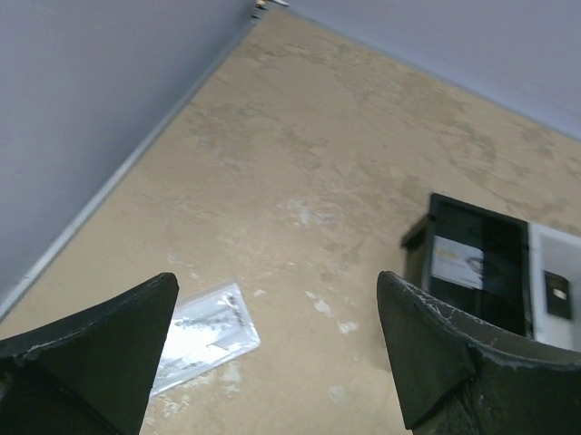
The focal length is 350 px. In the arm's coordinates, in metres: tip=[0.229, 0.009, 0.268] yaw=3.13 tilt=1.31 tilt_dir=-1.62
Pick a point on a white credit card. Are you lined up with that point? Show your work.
White credit card: pixel (457, 262)
Where the gripper would land if lowered vertically: (249, 353)
Error right in the image ≈ 0.256 m
Error up in the image ≈ 0.112 m
Image right, in the arm's axes = (cos(yaw), sin(yaw)) = (cos(3.13), sin(3.13)) = (-1.000, 0.012)
Image up, in the arm's axes = (-sin(yaw), cos(yaw)) = (-0.012, -1.000)
Move = error right * image right + error up * image up = 0.256 * (-1.000, 0.012) + 0.112 * (-0.012, -1.000) = (-0.257, -0.109) m
Goal = tip + move = (0.229, 0.009) + (-0.257, -0.109) = (-0.028, -0.100) m
Length of the move = sqrt((-0.257)^2 + (-0.109)^2) = 0.279 m
Lined up (within 0.02 m)? 0.279 >= 0.02, so no
